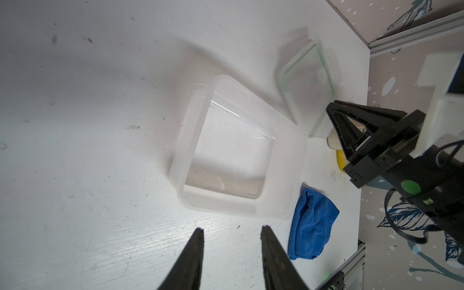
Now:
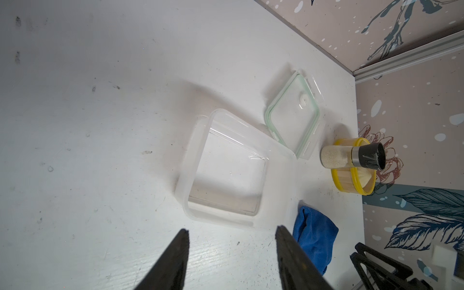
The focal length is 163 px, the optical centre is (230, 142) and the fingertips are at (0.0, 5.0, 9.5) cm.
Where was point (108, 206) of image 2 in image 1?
[88, 190]
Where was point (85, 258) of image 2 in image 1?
[63, 250]
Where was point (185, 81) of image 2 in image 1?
[179, 38]
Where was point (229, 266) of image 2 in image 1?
[228, 250]
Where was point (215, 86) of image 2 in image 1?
[217, 48]
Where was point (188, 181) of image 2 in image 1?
[185, 163]
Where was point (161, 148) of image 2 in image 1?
[151, 122]
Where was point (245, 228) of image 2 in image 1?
[246, 212]
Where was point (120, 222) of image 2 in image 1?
[103, 209]
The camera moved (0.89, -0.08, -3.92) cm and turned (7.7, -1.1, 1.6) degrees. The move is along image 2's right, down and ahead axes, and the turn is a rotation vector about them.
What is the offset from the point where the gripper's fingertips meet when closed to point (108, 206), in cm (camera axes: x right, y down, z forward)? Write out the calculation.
Match in image 1: (88, 190)
Lens distortion: small
Without the rotation = (88, 190) rotated by (-7.7, 1.1, -1.6) degrees = (88, 218)
Shift in x = 88 − 108 = -20 px
Pixels from centre = 88 − 230 = -142 px
Depth = (focal length × move right − pixels from centre × move ahead) ÷ shift = (163 × 0.89 − (-142) × (-3.92)) ÷ (-20) = (145.07 − 556.64) ÷ (-20) = -411.57 ÷ (-20) = 20.6 cm
Right of the camera ≈ -15.4 cm
Down from the camera ≈ 7.5 cm
From the fingertips = (right, down, depth) − fingertips = (-15.4, 7.5, 20.6) − (0.0, 5.0, 9.5) = (-15.4, 2.5, 11.1) cm
If I closed now, would that point be between the fingertips? no
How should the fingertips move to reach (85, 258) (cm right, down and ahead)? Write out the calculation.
Match in image 1: (63, 250)
Lens distortion: small
Without the rotation = (63, 250) rotated by (-7.7, 1.1, -1.6) degrees = (55, 287)
Shift in x = 55 − 85 = -30 px
Pixels from centre = 55 − 230 = -175 px
Depth = (focal length × move right − pixels from centre × move ahead) ÷ shift = (163 × 0.89 − (-175) × (-3.92)) ÷ (-30) = (145.07 − 686) ÷ (-30) = -540.93 ÷ (-30) = 18.0 cm
Right of the camera ≈ -16.0 cm
Down from the camera ≈ 12.1 cm
From the fingertips = (right, down, depth) − fingertips = (-16.0, 12.1, 18.0) − (0.0, 5.0, 9.5) = (-16.0, 7.1, 8.5) cm
If I closed now, would that point be between the fingertips? no
